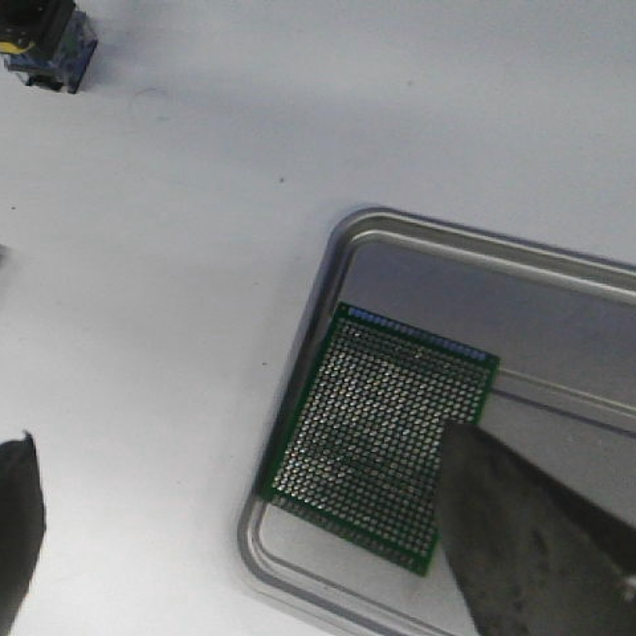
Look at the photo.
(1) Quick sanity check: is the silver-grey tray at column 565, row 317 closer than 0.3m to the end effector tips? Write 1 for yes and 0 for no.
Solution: 1
